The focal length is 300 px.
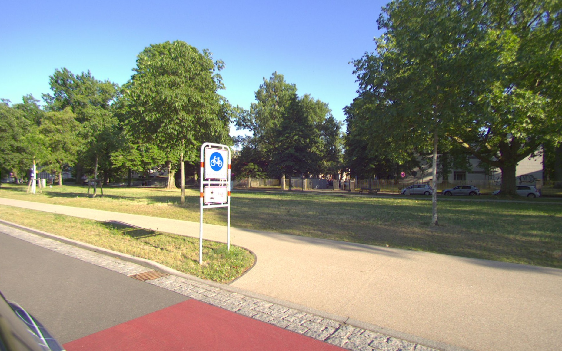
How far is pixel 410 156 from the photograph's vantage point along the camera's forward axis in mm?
29776

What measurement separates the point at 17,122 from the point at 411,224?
132ft

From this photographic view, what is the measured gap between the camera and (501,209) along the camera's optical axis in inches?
670

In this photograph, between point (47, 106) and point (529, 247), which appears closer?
point (529, 247)

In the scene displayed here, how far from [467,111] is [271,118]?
4883 cm

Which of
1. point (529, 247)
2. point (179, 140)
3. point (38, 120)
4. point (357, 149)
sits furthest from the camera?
point (38, 120)

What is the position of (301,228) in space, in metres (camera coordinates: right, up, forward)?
(0.63, -1.59, 9.32)

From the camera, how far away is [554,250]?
6309mm

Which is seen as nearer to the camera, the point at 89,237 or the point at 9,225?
the point at 89,237

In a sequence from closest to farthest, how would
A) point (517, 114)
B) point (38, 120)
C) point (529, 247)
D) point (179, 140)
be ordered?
point (529, 247) → point (179, 140) → point (517, 114) → point (38, 120)

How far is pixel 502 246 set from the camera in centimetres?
661

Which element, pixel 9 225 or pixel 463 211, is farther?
pixel 463 211

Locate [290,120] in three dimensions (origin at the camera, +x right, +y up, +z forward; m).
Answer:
(1.14, 6.26, 35.66)

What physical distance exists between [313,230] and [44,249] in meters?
7.11

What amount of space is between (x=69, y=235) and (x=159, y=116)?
5944 mm

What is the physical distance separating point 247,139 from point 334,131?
17.3 meters

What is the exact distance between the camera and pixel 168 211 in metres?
13.6

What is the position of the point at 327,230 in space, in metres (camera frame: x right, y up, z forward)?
(1.37, -1.56, 8.89)

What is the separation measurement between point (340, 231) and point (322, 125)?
51.4 metres

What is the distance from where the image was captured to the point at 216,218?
459 inches

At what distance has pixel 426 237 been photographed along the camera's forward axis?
24.8 ft

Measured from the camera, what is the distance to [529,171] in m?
52.5

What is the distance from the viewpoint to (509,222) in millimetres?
11441
